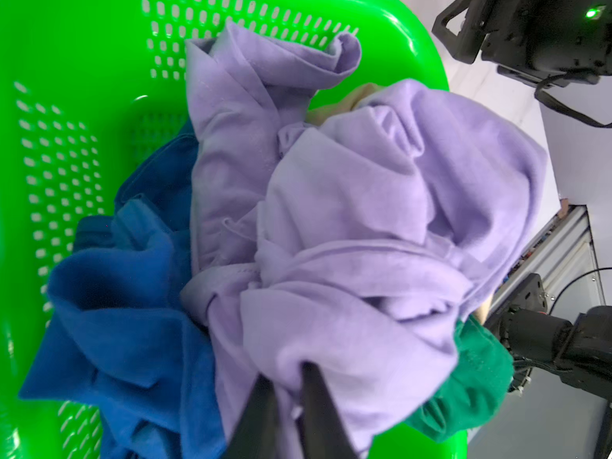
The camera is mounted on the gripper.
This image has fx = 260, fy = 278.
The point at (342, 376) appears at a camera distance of 8.1 cm.
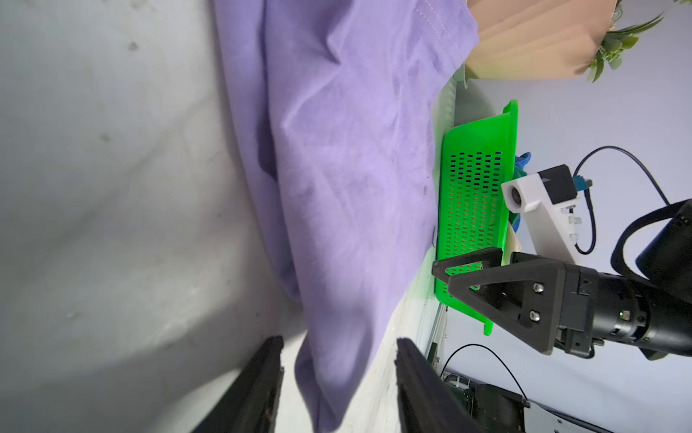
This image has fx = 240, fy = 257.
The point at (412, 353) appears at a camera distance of 8.2 cm.
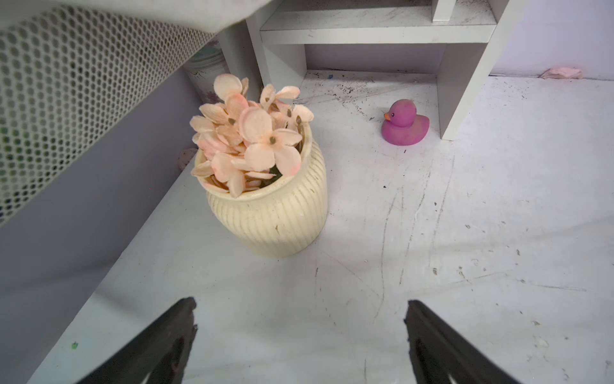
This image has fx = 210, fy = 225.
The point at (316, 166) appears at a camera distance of 15.8 cm.
